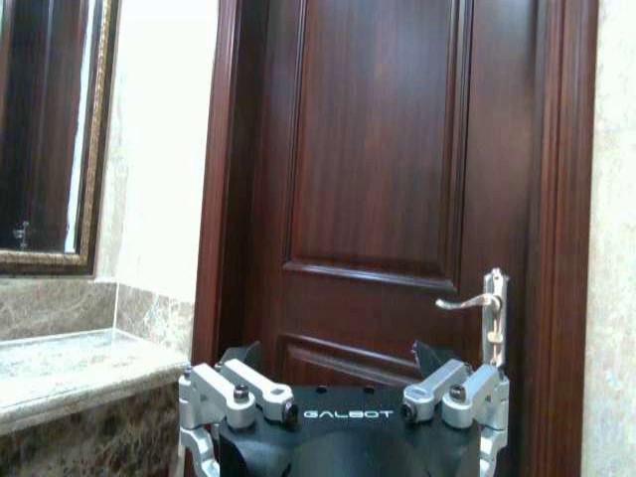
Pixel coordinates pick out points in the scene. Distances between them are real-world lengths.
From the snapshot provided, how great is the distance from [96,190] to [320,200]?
0.682m

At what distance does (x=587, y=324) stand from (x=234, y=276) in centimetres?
75.5

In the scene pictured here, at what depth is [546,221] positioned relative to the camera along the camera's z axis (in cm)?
51.3

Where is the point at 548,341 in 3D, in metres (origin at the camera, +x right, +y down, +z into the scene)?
(0.347, 0.115, 0.498)

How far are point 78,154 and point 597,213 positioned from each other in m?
1.230

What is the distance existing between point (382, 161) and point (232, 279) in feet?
1.501

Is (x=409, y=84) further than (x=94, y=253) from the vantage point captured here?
No

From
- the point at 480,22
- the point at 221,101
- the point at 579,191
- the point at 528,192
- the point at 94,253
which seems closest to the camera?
the point at 579,191

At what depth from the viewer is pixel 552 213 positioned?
20.02 inches

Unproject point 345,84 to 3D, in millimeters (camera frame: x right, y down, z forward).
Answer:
(57, -302, 827)

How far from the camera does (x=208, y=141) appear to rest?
87.0cm

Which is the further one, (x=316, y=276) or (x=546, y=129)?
(x=316, y=276)

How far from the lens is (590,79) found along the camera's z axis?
0.497 metres

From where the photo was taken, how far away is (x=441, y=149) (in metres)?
0.704

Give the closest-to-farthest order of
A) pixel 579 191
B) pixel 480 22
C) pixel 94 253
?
pixel 579 191, pixel 480 22, pixel 94 253

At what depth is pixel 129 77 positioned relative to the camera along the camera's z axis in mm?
1092

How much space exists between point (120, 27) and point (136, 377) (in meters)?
0.837

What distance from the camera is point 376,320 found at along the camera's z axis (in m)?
0.748

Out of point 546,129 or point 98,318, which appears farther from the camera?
point 98,318

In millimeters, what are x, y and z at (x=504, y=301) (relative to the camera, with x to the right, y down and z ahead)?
(346, 85, 618)

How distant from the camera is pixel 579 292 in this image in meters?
0.482

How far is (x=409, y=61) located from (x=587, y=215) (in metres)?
0.436

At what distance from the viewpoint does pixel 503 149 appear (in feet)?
2.116
